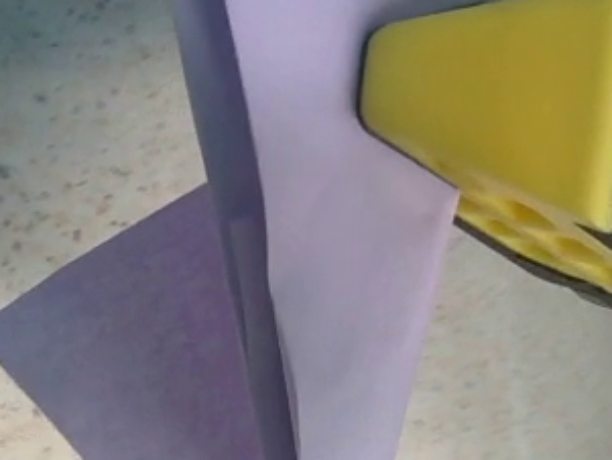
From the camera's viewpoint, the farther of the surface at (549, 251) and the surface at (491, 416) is the surface at (491, 416).
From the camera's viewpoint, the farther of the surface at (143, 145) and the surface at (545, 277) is the surface at (143, 145).
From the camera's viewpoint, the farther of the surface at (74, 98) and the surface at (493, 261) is the surface at (493, 261).
